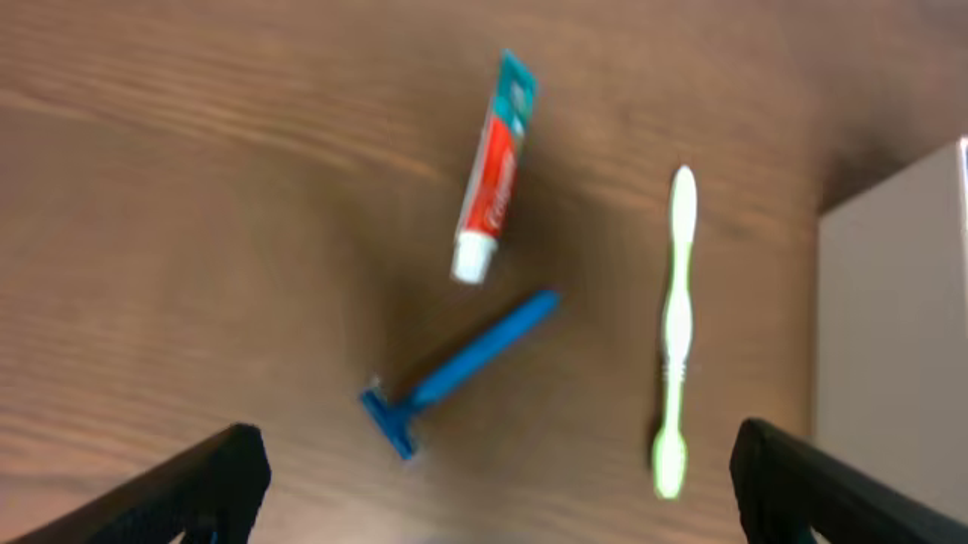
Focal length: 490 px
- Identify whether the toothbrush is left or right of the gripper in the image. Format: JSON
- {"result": "right"}
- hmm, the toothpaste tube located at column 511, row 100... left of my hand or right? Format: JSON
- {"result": "right"}
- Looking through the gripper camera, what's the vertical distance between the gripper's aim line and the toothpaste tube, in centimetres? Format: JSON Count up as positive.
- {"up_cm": 3.6}
